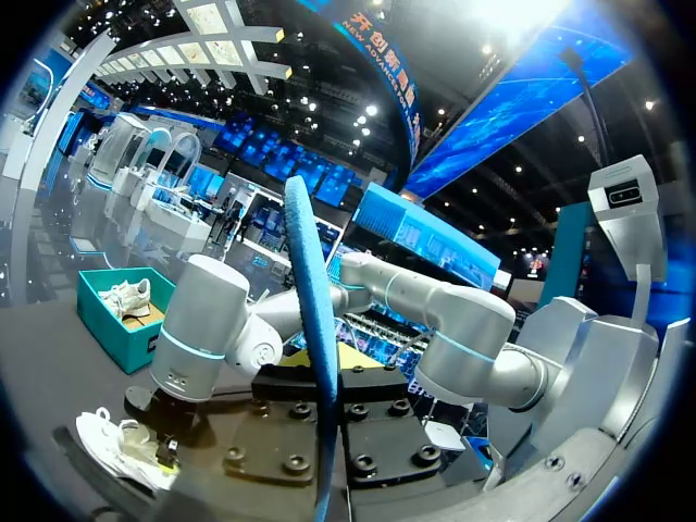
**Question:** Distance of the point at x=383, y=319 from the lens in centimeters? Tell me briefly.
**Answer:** Depth: 243 centimeters.

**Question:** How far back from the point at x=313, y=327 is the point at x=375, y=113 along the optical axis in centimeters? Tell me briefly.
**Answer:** Estimated 443 centimeters.

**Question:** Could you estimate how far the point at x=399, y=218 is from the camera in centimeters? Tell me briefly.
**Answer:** Roughly 230 centimeters.

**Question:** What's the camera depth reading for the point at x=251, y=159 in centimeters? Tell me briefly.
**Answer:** 628 centimeters.

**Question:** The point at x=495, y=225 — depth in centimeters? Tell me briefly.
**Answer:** Looks like 616 centimeters.

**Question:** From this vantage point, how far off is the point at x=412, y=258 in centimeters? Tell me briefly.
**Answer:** Somewhere near 247 centimeters.

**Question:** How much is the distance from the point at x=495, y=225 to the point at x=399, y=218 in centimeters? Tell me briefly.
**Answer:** Around 588 centimeters.

